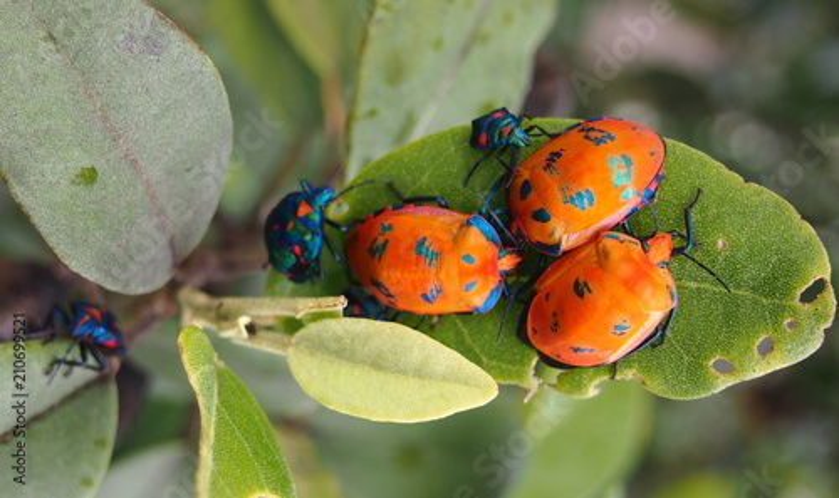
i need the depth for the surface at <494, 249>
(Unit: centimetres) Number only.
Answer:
12.6
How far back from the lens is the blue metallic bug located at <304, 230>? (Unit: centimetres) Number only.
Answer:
13.2
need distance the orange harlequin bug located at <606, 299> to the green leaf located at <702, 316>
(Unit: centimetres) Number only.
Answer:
1.0
